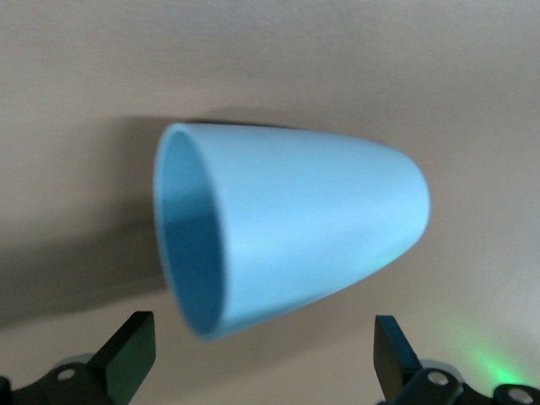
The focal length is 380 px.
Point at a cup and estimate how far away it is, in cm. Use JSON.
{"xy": [295, 224], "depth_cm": 11.0}
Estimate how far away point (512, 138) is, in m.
0.253
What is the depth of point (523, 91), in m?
0.236
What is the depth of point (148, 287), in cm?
18.0
